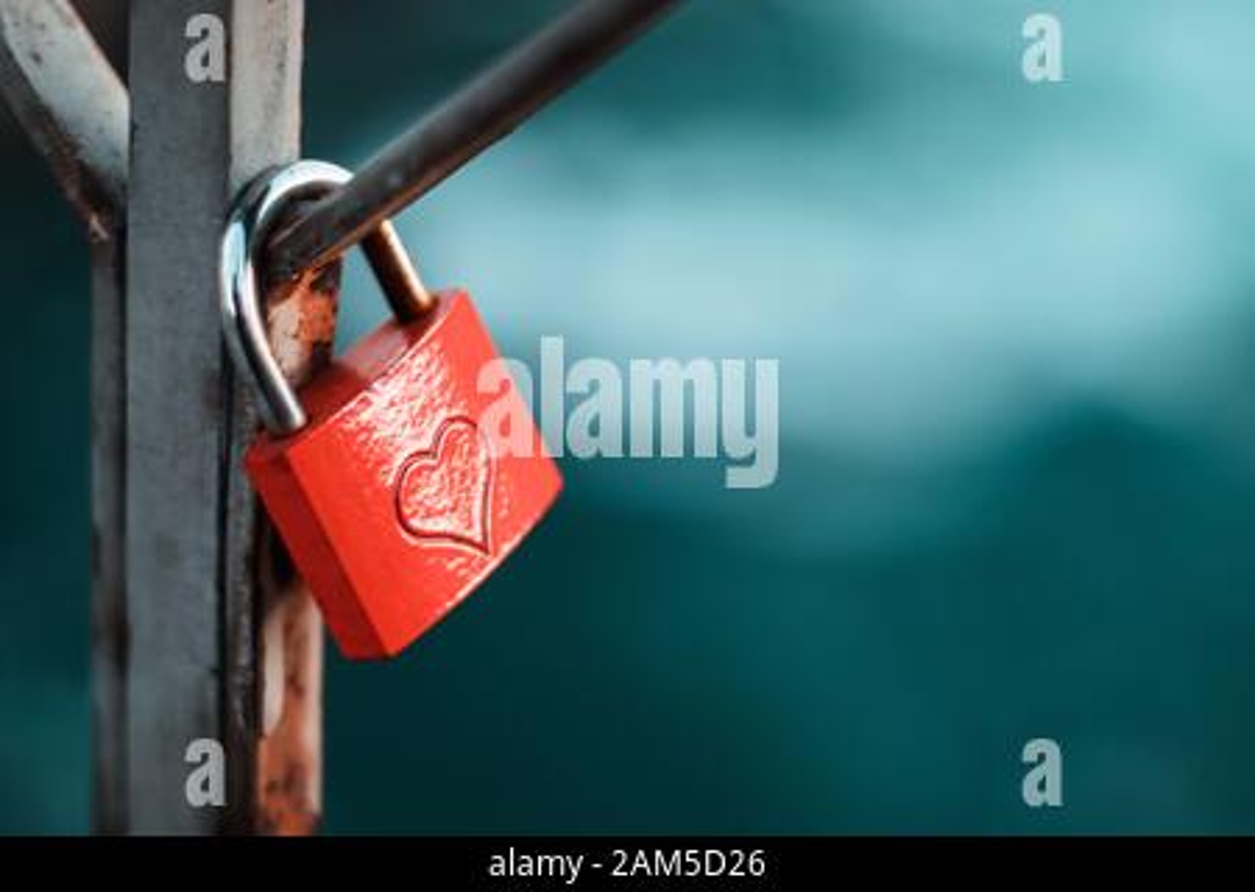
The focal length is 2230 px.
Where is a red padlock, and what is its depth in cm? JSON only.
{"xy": [380, 441], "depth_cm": 27.2}
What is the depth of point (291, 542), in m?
0.27
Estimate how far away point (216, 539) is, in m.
0.27
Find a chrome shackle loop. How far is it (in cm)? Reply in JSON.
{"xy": [249, 280], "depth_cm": 25.7}
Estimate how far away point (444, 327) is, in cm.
27.9
